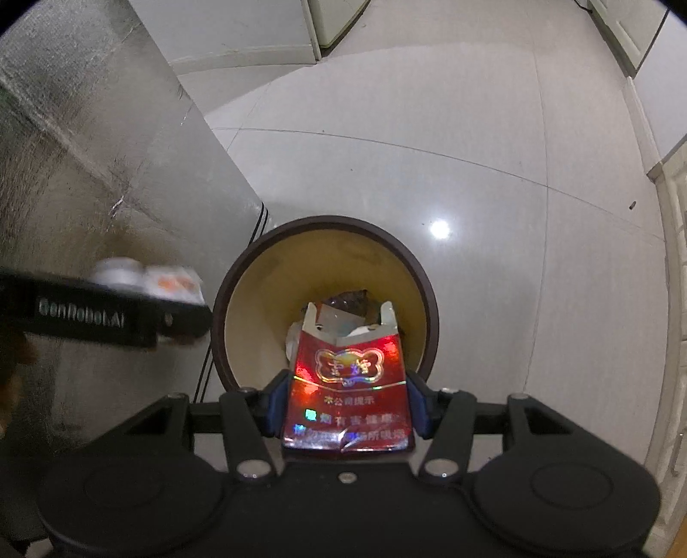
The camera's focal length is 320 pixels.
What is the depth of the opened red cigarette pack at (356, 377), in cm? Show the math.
Actual size: about 4.4 cm
Endpoints: (292, 379), (405, 377)
Apparent size = sqrt((405 - 292)^2 + (379 - 377)^2) = 113 px
Depth = focal length * actual size / apparent size = 320 * 4.4 / 113 = 12.5 cm
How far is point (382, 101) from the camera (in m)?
0.70
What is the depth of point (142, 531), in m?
0.03
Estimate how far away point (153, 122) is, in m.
0.28
